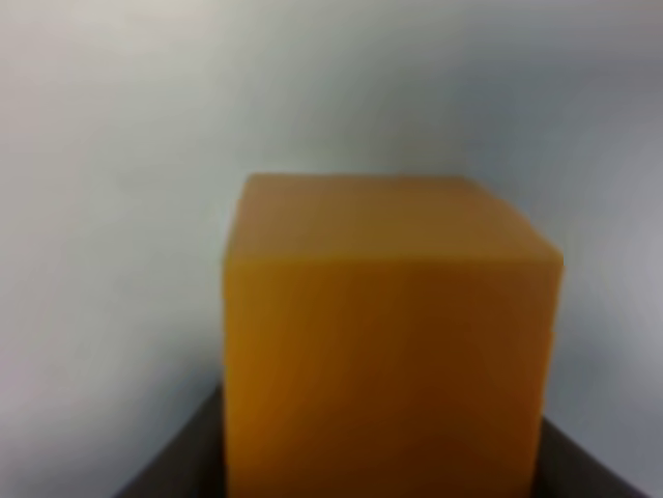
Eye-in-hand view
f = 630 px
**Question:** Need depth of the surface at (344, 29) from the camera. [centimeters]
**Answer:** Roughly 11.1 cm from the viewpoint.

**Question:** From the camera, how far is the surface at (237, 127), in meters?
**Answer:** Around 0.115 m.

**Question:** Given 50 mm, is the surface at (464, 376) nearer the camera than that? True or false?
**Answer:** False

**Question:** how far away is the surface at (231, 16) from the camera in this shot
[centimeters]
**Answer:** Depth: 10.9 cm.

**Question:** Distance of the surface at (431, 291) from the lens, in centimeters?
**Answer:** The camera is 8.5 cm from the surface at (431, 291).

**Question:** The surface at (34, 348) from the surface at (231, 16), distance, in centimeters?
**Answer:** I get 7.5 cm.

